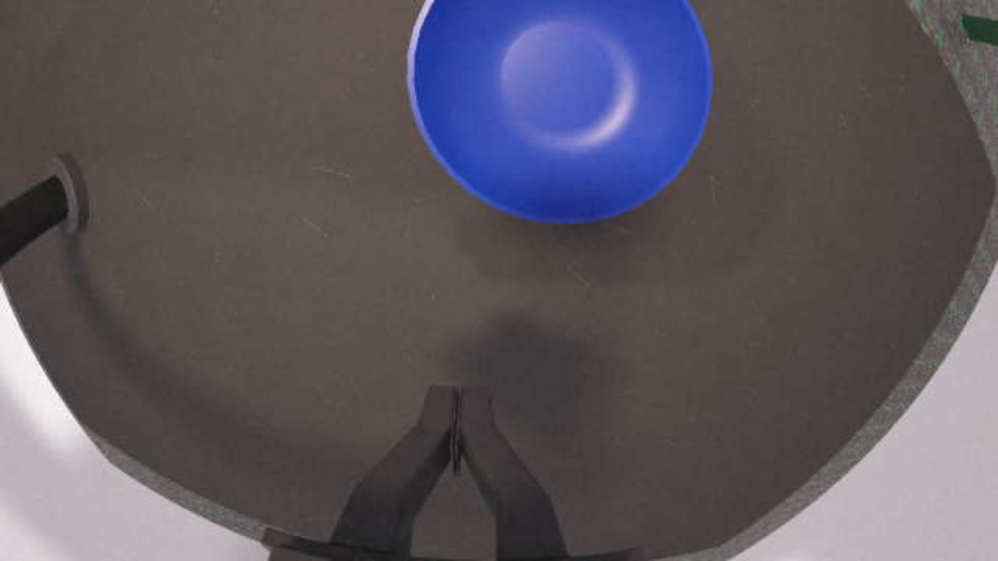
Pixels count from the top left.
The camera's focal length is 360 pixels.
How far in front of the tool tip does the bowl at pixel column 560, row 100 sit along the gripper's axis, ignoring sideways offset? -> 12.3cm
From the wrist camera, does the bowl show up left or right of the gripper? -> right
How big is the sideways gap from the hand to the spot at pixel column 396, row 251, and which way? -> left: 5.2cm
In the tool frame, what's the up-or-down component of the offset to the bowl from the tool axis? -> up: 9.4cm
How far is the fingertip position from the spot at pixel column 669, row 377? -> 24.9cm
